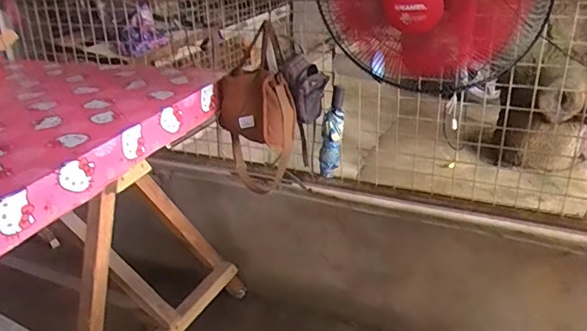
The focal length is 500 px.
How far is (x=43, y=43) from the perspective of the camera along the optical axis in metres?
2.152

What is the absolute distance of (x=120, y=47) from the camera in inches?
78.73

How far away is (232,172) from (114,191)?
0.615m

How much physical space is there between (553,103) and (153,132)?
97.2cm

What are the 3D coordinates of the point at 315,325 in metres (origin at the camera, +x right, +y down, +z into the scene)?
(0.076, 0.540, 1.677)

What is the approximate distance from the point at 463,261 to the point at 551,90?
0.543 meters

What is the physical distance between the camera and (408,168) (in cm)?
144.2

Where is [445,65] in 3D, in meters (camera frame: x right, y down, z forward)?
(0.384, -0.252, 1.253)

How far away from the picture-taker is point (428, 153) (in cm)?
140.2

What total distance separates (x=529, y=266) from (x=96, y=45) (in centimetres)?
177.3

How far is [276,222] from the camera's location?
167.7 centimetres

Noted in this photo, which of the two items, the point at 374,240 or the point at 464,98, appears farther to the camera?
the point at 374,240

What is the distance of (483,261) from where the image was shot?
1.434 metres

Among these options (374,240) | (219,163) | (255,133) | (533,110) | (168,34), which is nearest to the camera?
(533,110)

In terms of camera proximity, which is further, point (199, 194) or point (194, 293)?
point (199, 194)

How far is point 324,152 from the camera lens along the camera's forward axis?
1.451 m

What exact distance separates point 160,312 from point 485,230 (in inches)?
37.96

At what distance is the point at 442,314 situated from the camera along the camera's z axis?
5.087 feet

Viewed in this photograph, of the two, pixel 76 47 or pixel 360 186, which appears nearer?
pixel 360 186

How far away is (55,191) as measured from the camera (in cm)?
97.0

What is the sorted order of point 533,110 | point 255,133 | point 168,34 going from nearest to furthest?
point 533,110 < point 255,133 < point 168,34

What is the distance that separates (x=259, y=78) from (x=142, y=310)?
774 mm

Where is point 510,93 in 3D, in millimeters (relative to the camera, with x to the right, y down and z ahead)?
(535, -178, 1227)
